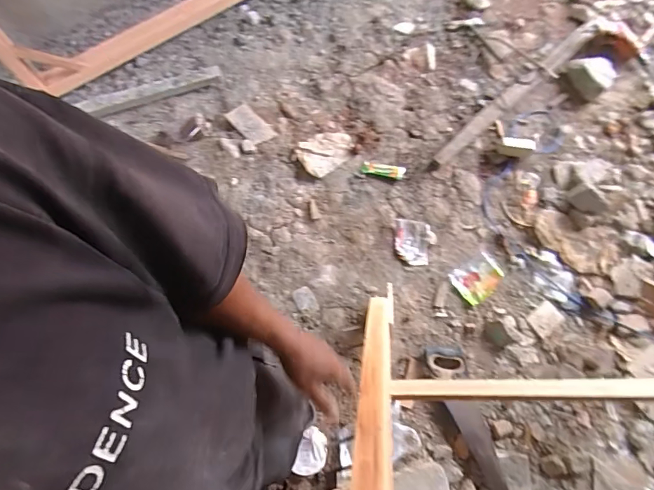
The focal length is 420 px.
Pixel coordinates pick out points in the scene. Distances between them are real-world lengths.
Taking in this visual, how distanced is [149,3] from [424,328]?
1751 millimetres

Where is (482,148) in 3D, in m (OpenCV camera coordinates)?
(0.575, -0.359, 1.552)

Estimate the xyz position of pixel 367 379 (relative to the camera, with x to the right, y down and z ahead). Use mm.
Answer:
(76, 251, 785)

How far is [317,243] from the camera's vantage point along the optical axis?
1.443 metres

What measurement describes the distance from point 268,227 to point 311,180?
0.240 metres

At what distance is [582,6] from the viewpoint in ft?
5.606

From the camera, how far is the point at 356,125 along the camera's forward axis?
160.9cm

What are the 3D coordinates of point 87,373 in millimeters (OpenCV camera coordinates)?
(-112, 60, 196)

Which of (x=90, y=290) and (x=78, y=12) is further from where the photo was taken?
(x=78, y=12)

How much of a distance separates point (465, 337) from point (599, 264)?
0.525m

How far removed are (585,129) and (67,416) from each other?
183.8cm

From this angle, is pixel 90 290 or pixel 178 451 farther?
pixel 178 451

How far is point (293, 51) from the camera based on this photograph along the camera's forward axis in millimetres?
1761

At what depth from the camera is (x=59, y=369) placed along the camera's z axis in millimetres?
184

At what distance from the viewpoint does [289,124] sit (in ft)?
5.246

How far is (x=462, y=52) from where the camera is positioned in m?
1.735

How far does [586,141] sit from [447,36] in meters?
0.710

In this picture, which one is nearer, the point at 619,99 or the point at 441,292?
the point at 441,292

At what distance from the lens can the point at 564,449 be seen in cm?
120.2

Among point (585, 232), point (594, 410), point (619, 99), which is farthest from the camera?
point (619, 99)

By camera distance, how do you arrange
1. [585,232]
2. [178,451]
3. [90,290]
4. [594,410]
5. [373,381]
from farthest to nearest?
[585,232] → [594,410] → [373,381] → [178,451] → [90,290]

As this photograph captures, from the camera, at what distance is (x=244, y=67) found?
1712 millimetres

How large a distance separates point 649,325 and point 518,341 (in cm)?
43.7
